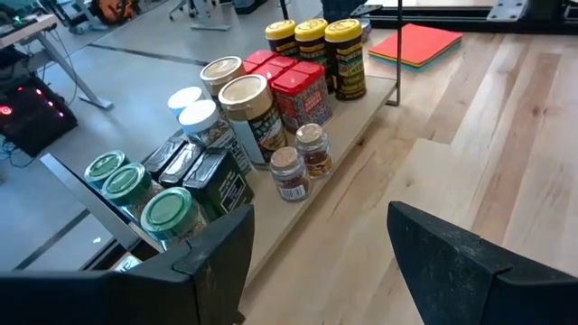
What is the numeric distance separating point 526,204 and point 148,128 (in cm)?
246.6

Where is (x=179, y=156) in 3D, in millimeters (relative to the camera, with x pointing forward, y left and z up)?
(323, 123, 9)

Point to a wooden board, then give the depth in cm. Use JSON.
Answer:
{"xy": [366, 113], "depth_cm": 42.2}

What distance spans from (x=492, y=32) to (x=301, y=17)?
9.359ft

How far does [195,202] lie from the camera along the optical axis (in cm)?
24.5

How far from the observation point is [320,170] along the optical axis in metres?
0.344

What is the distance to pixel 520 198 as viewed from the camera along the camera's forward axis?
0.325 metres

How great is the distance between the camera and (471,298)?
6.3 cm

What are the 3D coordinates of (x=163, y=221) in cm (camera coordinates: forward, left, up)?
(22.9, 10.0, -4.4)

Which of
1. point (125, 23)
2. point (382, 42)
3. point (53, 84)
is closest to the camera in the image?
point (382, 42)

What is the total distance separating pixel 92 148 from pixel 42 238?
0.825 meters

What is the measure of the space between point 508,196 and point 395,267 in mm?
157

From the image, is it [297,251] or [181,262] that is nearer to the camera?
[181,262]

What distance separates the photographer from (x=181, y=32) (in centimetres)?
379.2

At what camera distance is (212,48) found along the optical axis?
10.318 feet

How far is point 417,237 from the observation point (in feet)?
0.274

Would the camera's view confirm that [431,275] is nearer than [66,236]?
Yes

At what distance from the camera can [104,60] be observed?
3.763 meters
